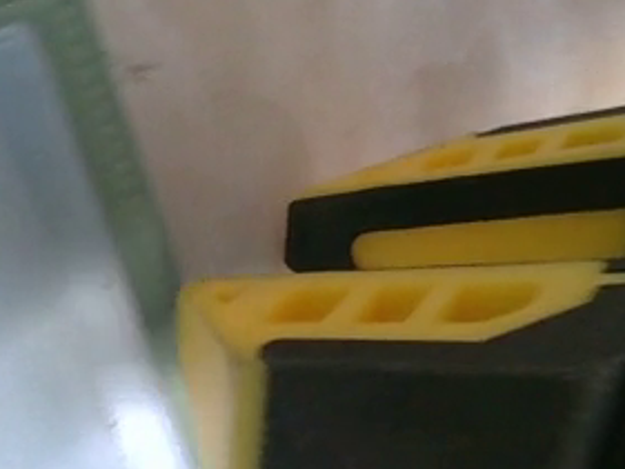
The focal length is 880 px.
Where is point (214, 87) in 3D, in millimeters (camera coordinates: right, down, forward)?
(-17, -25, 155)

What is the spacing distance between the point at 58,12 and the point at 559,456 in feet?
0.31

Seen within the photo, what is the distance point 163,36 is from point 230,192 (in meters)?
0.03

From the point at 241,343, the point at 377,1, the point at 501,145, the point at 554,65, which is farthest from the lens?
the point at 554,65

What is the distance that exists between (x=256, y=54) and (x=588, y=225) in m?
0.06

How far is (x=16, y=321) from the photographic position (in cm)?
12.8

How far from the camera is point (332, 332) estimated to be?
10.2 centimetres

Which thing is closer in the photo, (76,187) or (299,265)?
(76,187)

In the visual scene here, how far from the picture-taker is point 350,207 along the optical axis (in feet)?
0.52

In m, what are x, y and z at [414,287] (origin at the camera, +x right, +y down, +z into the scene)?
(0.012, 0.007, 0.108)

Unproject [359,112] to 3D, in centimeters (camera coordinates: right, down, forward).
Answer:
(0.9, -2.4, 18.1)

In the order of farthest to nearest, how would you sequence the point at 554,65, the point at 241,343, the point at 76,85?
1. the point at 554,65
2. the point at 76,85
3. the point at 241,343

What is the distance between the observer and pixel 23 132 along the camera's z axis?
0.423ft

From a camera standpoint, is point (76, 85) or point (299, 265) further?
point (299, 265)

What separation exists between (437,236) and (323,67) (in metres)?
0.04

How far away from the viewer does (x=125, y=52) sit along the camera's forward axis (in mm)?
141

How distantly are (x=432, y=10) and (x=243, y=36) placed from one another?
0.05 meters

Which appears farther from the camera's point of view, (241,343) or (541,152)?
(541,152)

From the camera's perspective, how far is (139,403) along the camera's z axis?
0.485 feet

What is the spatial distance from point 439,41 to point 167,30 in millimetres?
69

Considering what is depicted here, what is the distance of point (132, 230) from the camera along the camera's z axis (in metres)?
0.14

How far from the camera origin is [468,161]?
0.524 ft

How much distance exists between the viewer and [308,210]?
0.16 metres
